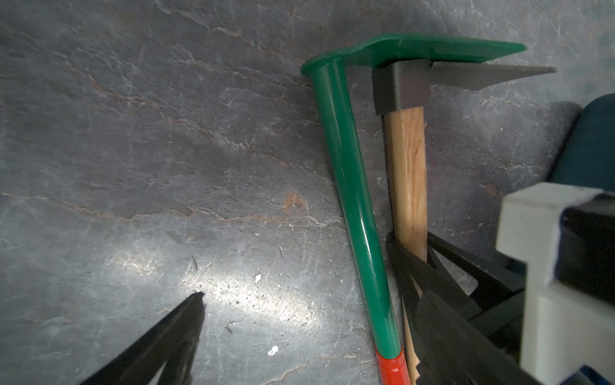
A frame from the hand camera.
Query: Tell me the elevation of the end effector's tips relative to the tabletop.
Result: Approx. 70 mm
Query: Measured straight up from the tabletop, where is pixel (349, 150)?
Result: Approx. 26 mm
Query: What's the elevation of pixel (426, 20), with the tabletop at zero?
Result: Approx. 0 mm
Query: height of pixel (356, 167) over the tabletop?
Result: Approx. 26 mm
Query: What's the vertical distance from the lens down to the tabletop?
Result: Approx. 152 mm
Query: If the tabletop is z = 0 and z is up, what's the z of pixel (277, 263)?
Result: Approx. 0 mm
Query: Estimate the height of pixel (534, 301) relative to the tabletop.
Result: Approx. 108 mm
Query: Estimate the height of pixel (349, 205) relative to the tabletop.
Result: Approx. 22 mm
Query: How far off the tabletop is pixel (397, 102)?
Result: Approx. 29 mm
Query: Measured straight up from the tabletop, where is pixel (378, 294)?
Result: Approx. 25 mm
